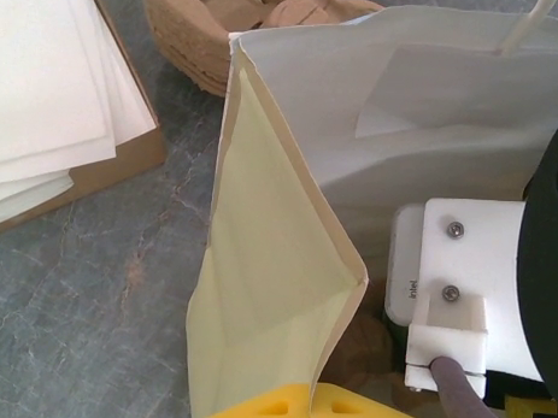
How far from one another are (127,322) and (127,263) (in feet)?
0.134

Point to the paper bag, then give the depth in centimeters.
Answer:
(272, 266), 11.5 centimeters

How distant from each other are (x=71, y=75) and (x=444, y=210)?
0.260 m

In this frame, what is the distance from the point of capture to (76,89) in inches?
12.03

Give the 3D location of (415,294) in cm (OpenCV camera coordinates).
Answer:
(4.1, 2.6, 13.9)

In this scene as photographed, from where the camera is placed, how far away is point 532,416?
0.150 meters

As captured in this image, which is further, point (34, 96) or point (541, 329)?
point (34, 96)

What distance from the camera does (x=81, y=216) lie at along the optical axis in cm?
34.0

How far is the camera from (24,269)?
1.058 ft

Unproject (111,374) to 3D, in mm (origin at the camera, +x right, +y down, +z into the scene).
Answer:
(-110, 109, 312)

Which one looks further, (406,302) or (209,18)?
(209,18)

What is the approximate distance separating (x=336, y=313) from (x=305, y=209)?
20 millimetres

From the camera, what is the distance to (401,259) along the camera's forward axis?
14.3 centimetres

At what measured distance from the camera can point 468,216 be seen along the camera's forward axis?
138mm

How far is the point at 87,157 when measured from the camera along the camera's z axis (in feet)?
0.963

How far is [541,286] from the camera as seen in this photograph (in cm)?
7.8

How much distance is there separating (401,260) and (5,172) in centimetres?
24.6

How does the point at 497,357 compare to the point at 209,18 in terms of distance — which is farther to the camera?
the point at 209,18
